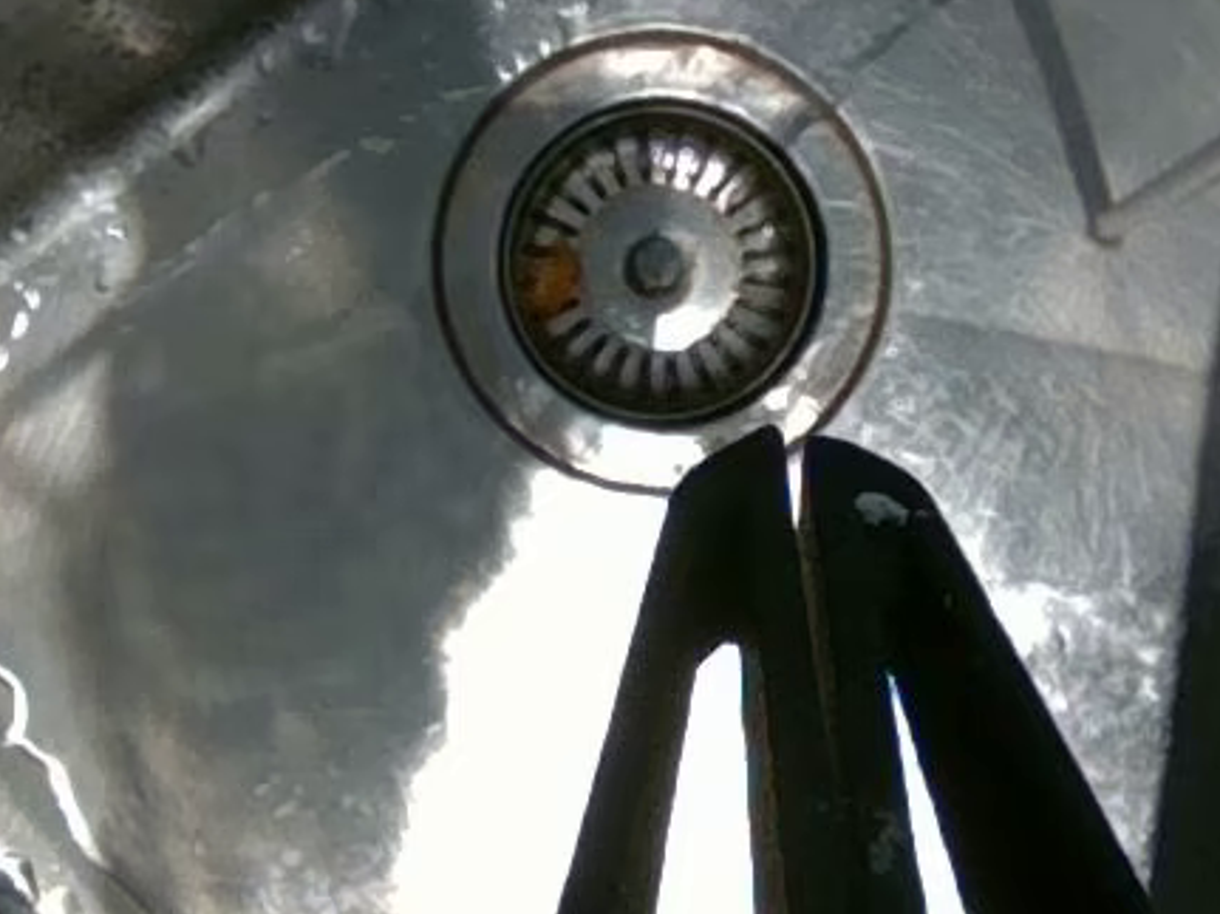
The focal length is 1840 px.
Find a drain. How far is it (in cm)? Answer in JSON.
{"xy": [666, 219], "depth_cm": 46.2}
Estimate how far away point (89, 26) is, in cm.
36.8
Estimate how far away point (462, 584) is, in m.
0.465
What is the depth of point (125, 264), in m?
0.451
